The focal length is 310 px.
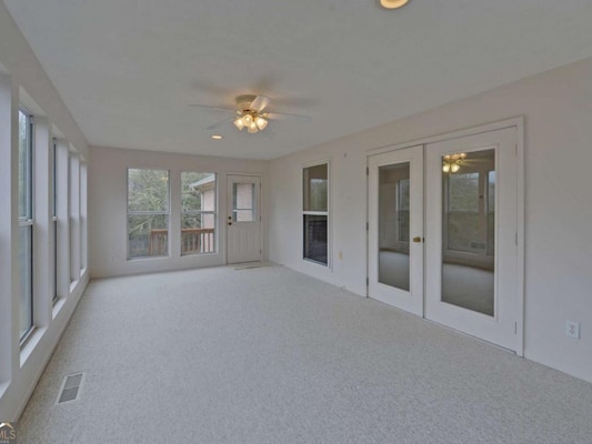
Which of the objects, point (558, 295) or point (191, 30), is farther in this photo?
point (558, 295)

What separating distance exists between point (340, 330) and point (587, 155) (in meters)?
2.57

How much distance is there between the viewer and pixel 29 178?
2.66m

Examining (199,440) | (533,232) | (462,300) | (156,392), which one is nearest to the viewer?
(199,440)

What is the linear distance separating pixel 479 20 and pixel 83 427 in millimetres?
3346

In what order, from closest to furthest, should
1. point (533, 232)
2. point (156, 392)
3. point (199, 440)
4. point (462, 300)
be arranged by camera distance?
1. point (199, 440)
2. point (156, 392)
3. point (533, 232)
4. point (462, 300)

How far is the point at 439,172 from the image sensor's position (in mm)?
3327

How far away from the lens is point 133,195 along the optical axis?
5976mm

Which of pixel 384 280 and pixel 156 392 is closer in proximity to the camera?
pixel 156 392

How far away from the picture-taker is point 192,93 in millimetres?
3029

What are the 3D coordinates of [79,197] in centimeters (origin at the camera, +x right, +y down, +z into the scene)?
(-318, -37, 468)

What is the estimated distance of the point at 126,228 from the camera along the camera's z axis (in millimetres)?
5838

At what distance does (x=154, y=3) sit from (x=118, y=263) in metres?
5.16

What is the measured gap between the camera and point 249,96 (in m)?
3.03

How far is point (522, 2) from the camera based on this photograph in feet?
5.42

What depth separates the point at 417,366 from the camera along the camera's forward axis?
98.0 inches

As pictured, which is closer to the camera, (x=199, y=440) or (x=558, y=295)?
(x=199, y=440)

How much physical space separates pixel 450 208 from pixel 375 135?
1.49m

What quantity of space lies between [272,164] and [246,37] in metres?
5.03

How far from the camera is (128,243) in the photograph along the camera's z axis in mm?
5920

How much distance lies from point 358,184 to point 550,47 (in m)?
2.65

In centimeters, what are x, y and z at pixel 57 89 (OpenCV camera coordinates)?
(-222, -124, 297)

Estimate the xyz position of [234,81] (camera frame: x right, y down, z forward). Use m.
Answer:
(-0.53, -1.23, 2.73)
